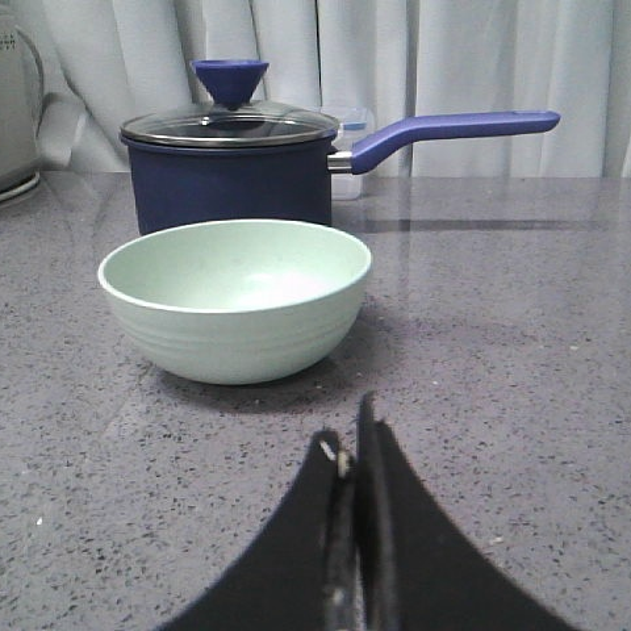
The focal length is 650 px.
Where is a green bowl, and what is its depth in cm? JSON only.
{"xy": [237, 297], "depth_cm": 38.8}
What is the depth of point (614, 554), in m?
0.220
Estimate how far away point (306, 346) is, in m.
0.292
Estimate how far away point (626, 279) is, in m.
0.450
